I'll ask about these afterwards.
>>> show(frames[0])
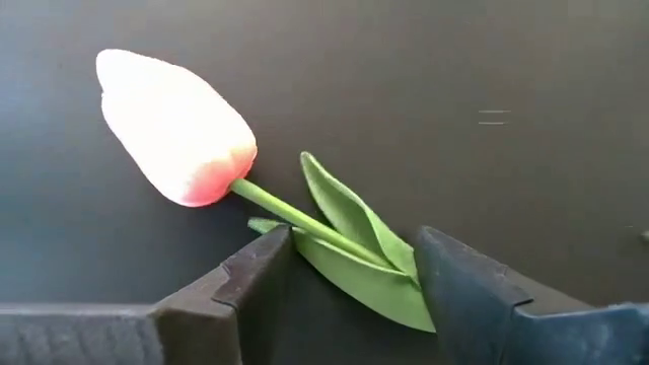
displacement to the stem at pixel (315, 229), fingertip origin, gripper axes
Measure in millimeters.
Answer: left: 13, up: 9, back: 9
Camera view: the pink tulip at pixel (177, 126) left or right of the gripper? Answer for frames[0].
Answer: left
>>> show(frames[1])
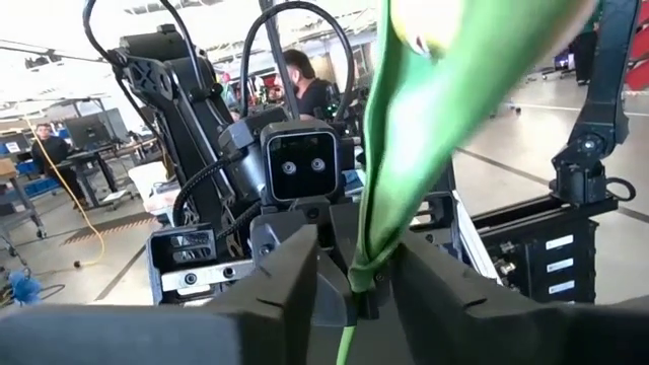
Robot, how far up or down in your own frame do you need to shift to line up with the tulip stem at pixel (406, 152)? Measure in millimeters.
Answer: up: 39
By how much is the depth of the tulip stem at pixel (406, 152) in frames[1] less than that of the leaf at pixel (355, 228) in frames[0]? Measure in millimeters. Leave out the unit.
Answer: 34
